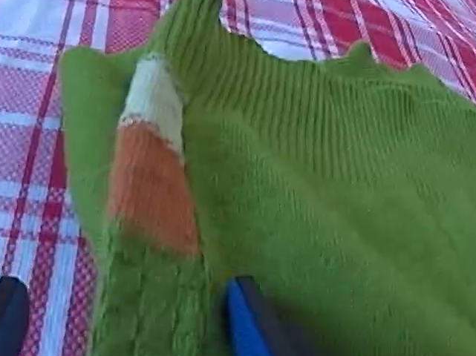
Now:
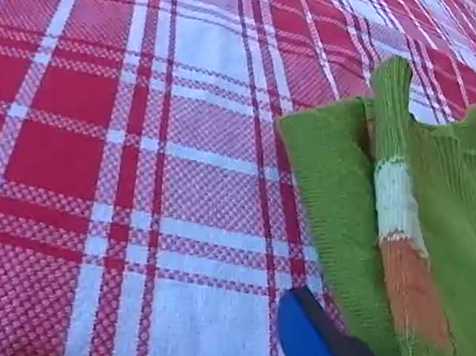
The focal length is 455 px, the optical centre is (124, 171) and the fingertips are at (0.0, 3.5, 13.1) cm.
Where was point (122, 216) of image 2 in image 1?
out of view
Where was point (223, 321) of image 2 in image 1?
out of view
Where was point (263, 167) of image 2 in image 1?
[43, 118]
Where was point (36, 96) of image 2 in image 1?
out of view
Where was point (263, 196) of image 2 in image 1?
[34, 145]
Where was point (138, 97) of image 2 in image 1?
out of view
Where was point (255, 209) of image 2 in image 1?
[19, 157]
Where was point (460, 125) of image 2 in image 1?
[340, 61]
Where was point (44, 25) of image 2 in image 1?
out of view
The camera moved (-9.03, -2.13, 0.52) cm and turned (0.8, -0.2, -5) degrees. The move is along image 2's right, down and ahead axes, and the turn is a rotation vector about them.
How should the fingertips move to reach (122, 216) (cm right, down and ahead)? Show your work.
Match in image 1: out of view, so can't triangulate
Depth by eye ≈ 15.4 cm
Right of the camera = (x − centre x) × depth / focal length = (122 − 124) × 15.4 / 455 = -0.1 cm
Down from the camera = (y − centre y) × depth / focal length = (216 − 171) × 15.4 / 455 = 1.5 cm
From the fingertips = (right, down, depth) − fingertips = (-0.1, 1.5, 15.4) − (0.0, 3.5, 13.1) = (-0.1, -2.0, 2.3) cm
If I closed now, would that point be between the fingertips? no
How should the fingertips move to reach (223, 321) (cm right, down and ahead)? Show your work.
Match in image 1: out of view, so can't triangulate
Depth by eye ≈ 13.6 cm
Right of the camera ≈ 3.1 cm
Down from the camera ≈ 4.7 cm
From the fingertips = (right, down, depth) − fingertips = (3.1, 4.7, 13.6) − (0.0, 3.5, 13.1) = (3.1, 1.2, 0.5) cm
If I closed now, would that point be between the fingertips? maybe
